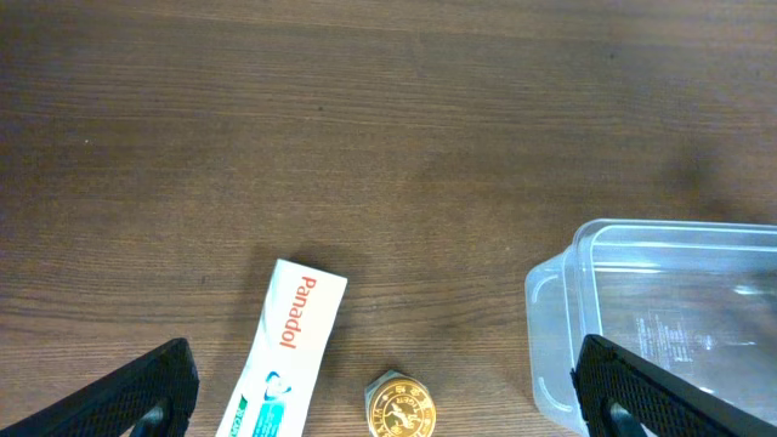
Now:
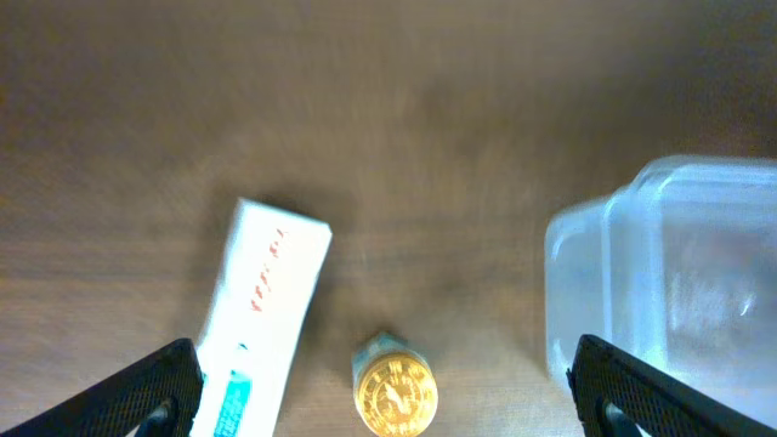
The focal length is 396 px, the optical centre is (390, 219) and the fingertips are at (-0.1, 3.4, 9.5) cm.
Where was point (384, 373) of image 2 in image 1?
[390, 393]
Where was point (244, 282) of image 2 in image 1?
[276, 321]
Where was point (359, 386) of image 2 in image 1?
[370, 407]
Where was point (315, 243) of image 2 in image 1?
[333, 286]
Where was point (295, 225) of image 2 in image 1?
[319, 275]
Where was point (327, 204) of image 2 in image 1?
[344, 261]
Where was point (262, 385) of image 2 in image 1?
[291, 409]
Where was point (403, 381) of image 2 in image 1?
[406, 400]
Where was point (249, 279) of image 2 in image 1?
[280, 319]
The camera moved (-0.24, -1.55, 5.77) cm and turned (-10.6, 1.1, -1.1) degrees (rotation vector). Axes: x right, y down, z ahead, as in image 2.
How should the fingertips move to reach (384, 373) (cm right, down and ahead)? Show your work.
Match in image 1: (390, 393)
Lens distortion: small
With the camera's turn undone = (390, 393) rotated by (10.6, -1.1, 1.1) degrees = (380, 311)
Parallax in y = 311 − 373 = -62 px
Pixels from centre = 311 − 219 = 92 px
Depth = (focal length × move down − pixels from centre × move ahead) ÷ parallax = (396 × (-1.55) − 92 × 5.77) ÷ (-62) = (-613.8 − 530.84) ÷ (-62) = -1144.64 ÷ (-62) = 18.5 cm
Right of the camera = (x − centre x) × depth ÷ focal length = (384 − 390) × 18.5 ÷ 396 = -0.3 cm
Down from the camera = (y − centre y) × depth ÷ focal length = (373 − 219) × 18.5 ÷ 396 = 7.2 cm
From the fingertips = (right, down, depth) − fingertips = (-0.3, 7.2, 18.5) − (-0.1, 3.4, 9.5) = (-0.2, 3.8, 9.0) cm
Between the fingers? no
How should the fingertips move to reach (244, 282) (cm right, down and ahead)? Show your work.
Match in image 1: (276, 321)
Lens distortion: small
With the camera's turn undone = (276, 321) rotated by (10.6, -1.1, 1.1) degrees = (270, 244)
Parallax in y = 244 − 282 = -38 px
Pixels from centre = 244 − 219 = 25 px
Depth = (focal length × move down − pixels from centre × move ahead) ÷ parallax = (396 × (-1.55) − 25 × 5.77) ÷ (-38) = (-613.8 − 144.25) ÷ (-38) = -758.05 ÷ (-38) = 19.9 cm
Right of the camera = (x − centre x) × depth ÷ focal length = (244 − 390) × 19.9 ÷ 396 = -7.3 cm
Down from the camera = (y − centre y) × depth ÷ focal length = (282 − 219) × 19.9 ÷ 396 = 3.2 cm
From the fingertips = (right, down, depth) − fingertips = (-7.3, 3.2, 19.9) − (-0.1, 3.4, 9.5) = (-7.2, -0.2, 10.4) cm
Between the fingers? no
